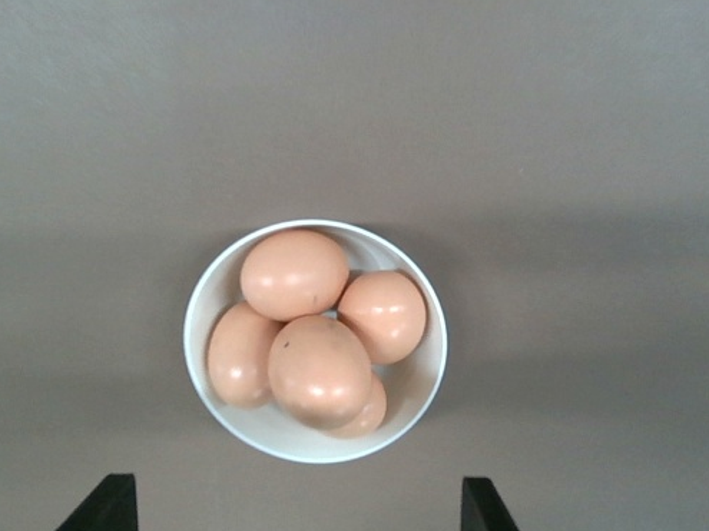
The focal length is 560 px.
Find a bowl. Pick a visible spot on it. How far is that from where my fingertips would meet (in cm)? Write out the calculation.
Where the fingertips would meet: pixel (303, 488), depth ≈ 16.4 cm
Bowl: pixel (315, 442), depth ≈ 27.2 cm
Ahead = object depth − fingertip depth = 27.2 − 16.4 = 10.8 cm
Right of the fingertips ≈ -0.1 cm
Down from the fingertips ≈ 1.7 cm
Straight-line distance = √(ahead² + right² + down²) = √(10.8² + (-0.1)² + 1.7²) = 10.9 cm
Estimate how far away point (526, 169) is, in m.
0.27
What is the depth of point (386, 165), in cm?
27.1
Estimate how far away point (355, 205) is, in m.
0.28
